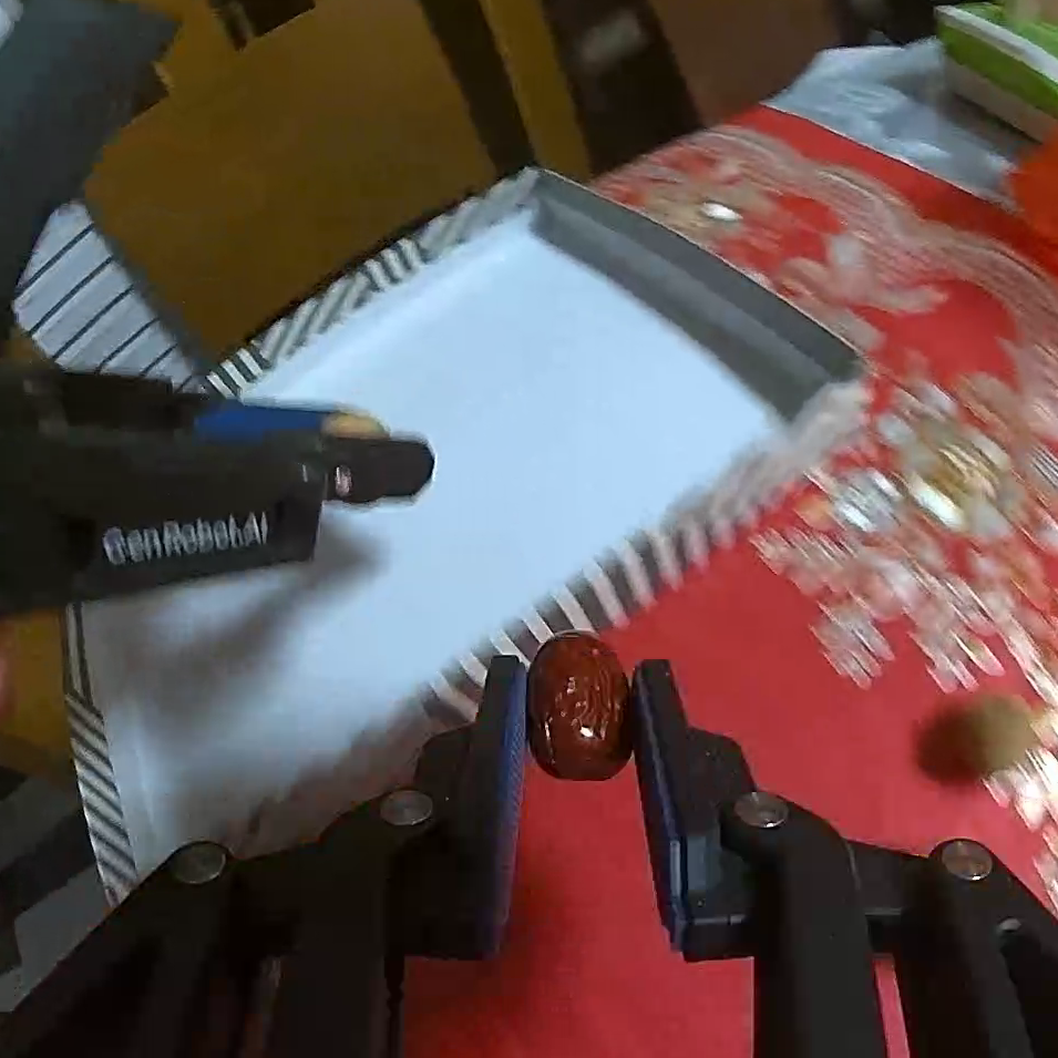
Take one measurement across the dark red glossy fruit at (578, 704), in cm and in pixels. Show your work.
True size ≈ 2.7 cm
Edge pixels: (576, 631), (581, 781)
Apparent size = √((581 − 576)² + (781 − 631)²) = 150 px
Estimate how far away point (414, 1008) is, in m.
0.166
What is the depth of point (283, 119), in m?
0.558
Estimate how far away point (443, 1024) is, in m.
0.162
